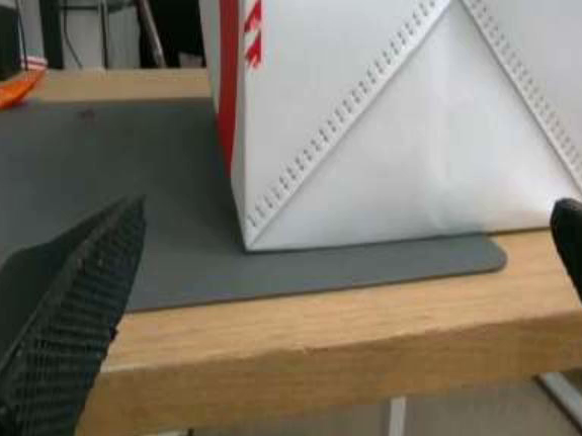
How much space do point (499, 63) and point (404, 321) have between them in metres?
0.11

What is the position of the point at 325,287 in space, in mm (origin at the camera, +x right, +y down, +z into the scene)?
(15, 22, 209)

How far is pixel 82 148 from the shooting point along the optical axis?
1.276 ft

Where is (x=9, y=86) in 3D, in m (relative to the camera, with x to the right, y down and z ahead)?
(-0.308, -0.108, 0.540)

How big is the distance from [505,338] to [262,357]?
9.2cm

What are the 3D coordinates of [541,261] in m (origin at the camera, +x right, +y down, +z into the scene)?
(0.117, 0.015, 0.228)

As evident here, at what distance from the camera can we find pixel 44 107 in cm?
52.6

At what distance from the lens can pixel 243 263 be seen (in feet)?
0.75

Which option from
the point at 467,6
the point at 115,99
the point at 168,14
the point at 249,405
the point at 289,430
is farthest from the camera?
the point at 168,14

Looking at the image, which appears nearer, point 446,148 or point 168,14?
point 446,148

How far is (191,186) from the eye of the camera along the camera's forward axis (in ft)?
1.03

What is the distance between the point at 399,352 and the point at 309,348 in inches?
1.33

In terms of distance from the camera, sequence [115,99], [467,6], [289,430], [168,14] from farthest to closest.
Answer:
[168,14] → [289,430] → [115,99] → [467,6]

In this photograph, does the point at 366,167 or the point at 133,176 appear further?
the point at 133,176

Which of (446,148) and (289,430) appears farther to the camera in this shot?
(289,430)

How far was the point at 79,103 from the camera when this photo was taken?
537 mm

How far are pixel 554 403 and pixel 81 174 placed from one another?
62.07 inches

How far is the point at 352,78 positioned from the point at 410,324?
0.09 m

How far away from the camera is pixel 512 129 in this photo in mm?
241

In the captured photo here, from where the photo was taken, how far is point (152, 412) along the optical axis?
17.2cm

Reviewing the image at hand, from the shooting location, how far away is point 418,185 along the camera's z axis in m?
0.24

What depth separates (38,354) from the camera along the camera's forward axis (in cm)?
7.8

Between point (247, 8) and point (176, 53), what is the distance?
2.70m
